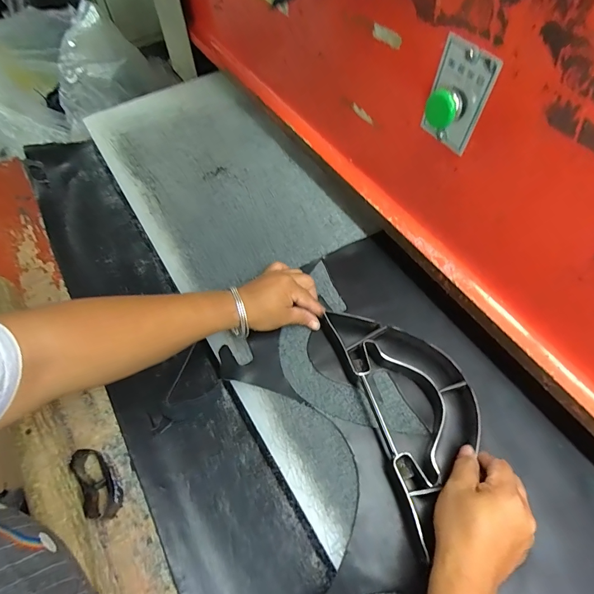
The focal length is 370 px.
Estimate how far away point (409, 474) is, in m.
0.403
